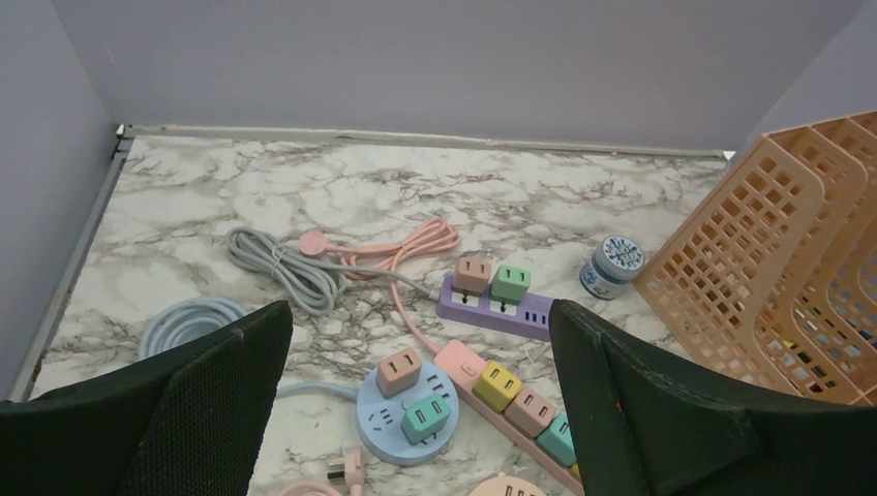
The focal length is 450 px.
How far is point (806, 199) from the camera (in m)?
0.440
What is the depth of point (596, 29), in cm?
69.9
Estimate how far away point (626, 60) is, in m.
0.753
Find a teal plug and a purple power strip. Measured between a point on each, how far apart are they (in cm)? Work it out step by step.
Teal plug: at (424, 419), depth ≈ 41.9 cm
Purple power strip: at (519, 319), depth ≈ 55.8 cm
Gap in the image plane ≈ 13.4 cm
Depth gap = 55.8 − 41.9 = 13.9 cm
Total distance = √(gap in the image plane² + depth gap²) = √(13.4² + 13.9²) = 19.3 cm
